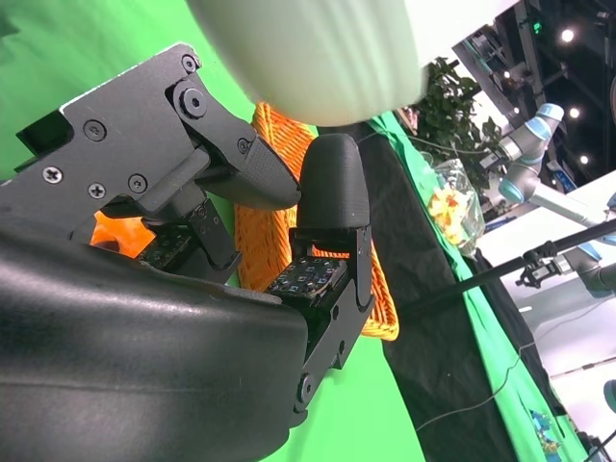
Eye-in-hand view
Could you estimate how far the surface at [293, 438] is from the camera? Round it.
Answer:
0.31m.
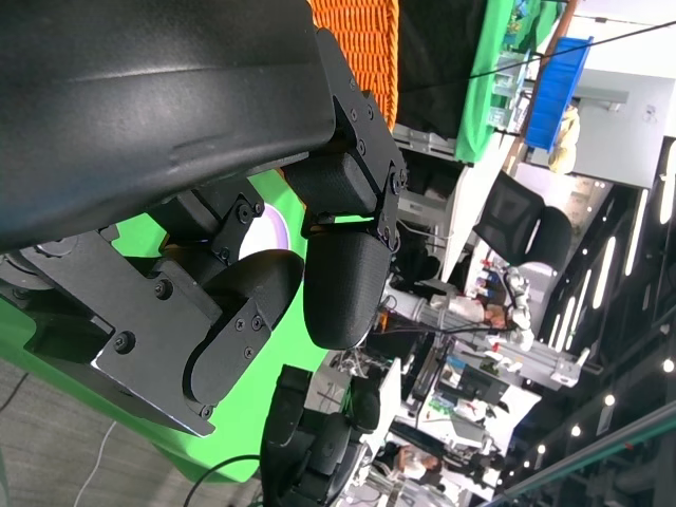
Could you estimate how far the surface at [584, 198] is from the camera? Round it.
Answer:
4.64m.
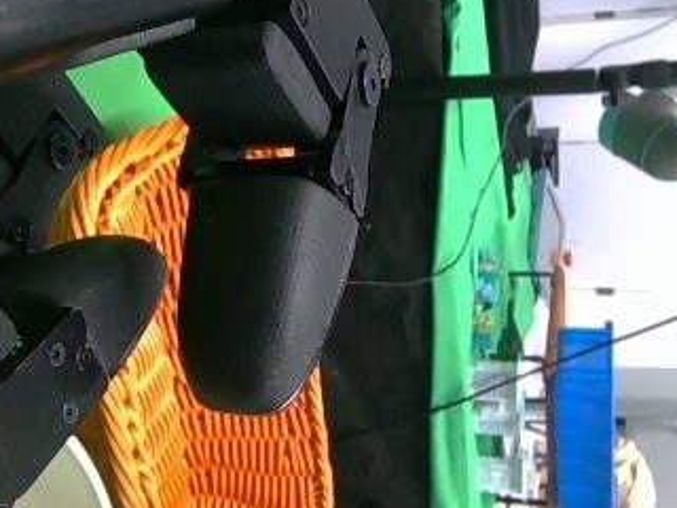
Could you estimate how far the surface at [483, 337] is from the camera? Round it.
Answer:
1.08m.
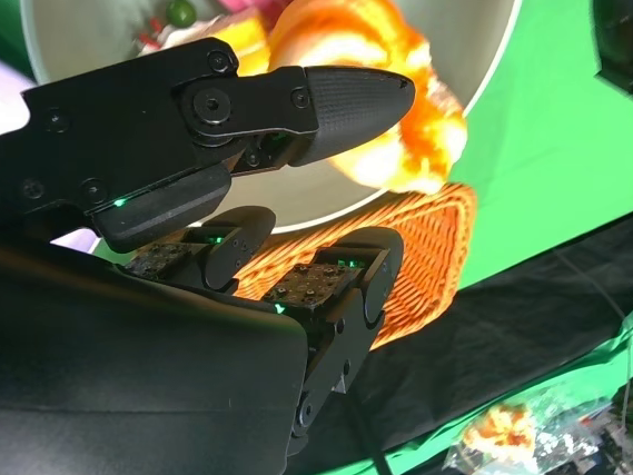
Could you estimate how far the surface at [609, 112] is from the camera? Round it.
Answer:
0.45m.
